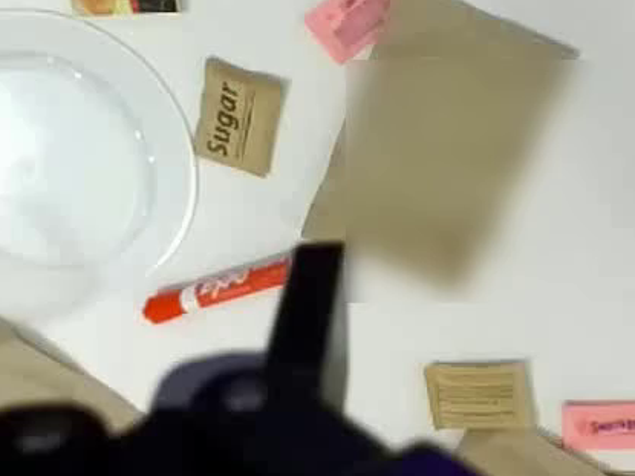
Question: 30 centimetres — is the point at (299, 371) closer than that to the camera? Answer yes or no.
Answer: Yes.

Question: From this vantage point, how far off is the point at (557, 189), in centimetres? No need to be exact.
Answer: About 65 centimetres.

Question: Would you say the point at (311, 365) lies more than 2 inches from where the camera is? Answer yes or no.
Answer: Yes.

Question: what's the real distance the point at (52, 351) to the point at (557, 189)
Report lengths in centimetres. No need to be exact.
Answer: About 34 centimetres.

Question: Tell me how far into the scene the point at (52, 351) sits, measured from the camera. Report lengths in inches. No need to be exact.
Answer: About 30 inches.

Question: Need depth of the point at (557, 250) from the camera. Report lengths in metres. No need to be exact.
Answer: About 0.67 metres.

